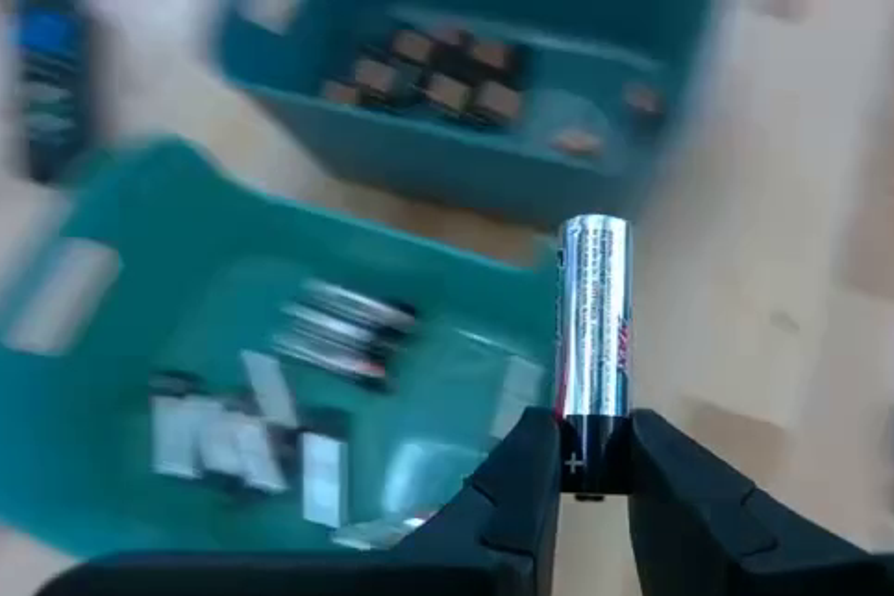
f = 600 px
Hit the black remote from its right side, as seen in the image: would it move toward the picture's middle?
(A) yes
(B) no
B
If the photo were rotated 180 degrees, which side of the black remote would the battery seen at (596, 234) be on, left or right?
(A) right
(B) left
B
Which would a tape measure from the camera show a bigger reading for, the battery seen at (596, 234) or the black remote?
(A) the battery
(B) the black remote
B
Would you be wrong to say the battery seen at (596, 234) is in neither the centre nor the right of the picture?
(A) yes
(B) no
A
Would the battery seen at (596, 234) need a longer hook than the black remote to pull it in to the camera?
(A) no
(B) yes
A
